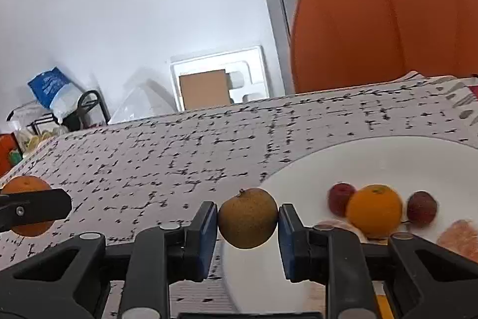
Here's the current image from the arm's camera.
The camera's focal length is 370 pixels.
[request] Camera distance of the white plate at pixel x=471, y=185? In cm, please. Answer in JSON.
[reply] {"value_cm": 22.8}
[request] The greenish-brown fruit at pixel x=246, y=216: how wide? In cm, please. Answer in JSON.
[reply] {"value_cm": 2.3}
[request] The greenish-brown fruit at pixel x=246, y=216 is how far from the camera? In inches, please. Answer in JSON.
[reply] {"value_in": 5.0}
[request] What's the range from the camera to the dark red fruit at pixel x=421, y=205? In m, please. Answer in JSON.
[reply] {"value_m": 0.226}
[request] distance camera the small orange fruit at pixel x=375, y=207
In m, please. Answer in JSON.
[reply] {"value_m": 0.225}
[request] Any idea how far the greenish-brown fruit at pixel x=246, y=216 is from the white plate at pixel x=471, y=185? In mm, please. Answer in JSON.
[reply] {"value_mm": 189}
